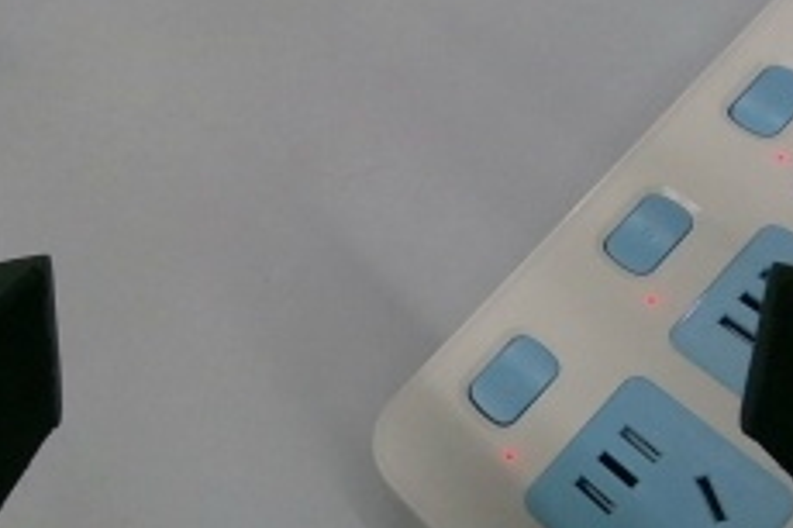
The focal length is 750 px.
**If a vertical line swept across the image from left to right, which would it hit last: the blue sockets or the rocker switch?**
The blue sockets

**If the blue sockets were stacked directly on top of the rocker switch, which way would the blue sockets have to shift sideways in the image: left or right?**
Left

